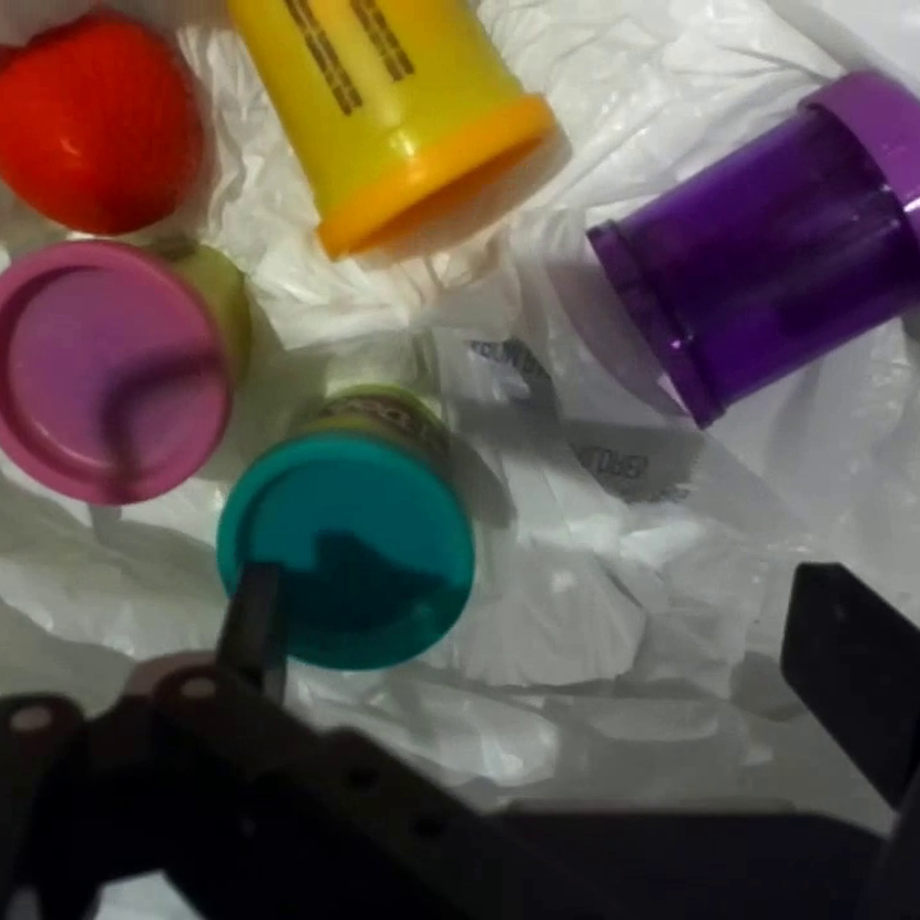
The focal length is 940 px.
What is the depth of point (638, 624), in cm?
23.0
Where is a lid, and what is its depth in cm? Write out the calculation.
Location: (95, 343)
Edge pixels: (45, 250), (153, 497)
Size in the image = sqrt((153 - 45)**2 + (497 - 250)**2) = 270 px
Actual size ~ 4.9 cm
Depth = focal length * actual size / size in the image = 940 * 4.9 / 270 = 17.1 cm
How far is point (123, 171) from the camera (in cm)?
17.5
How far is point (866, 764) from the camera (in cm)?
13.4
